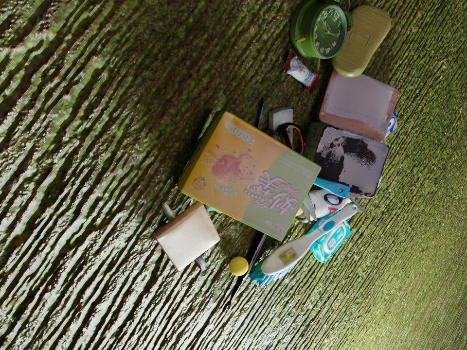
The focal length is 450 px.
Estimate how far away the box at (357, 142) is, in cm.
99.3
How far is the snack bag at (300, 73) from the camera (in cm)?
89.9
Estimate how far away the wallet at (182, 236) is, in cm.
81.5
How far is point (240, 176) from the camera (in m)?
0.76
